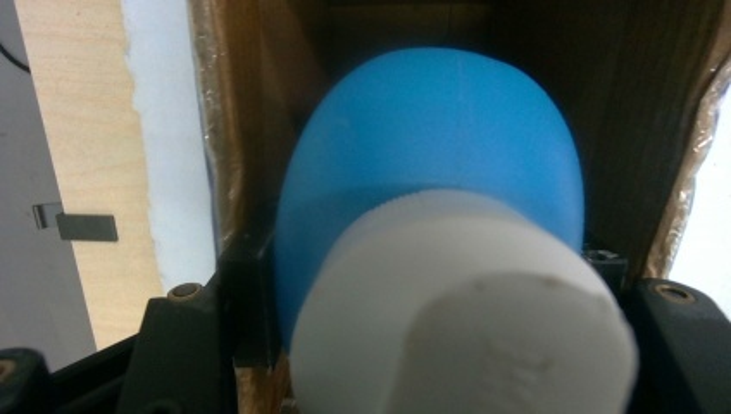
Which lies at a shorter distance from the camera: the spot at (73, 354) or the spot at (700, 237)? the spot at (700, 237)
What distance is the spot at (26, 257) from the camera at? 103.2cm
Tell me how far into the scene the spot at (43, 295) sits, measured from the camera. 106.5cm
which of the spot at (81, 81) and the spot at (264, 131) does the camera see from farther away the spot at (81, 81)
How much distance separates the camera from the spot at (204, 197)? 25.8cm
Kindly provide the distance between the spot at (73, 354) and the spot at (204, 197). 123.9cm
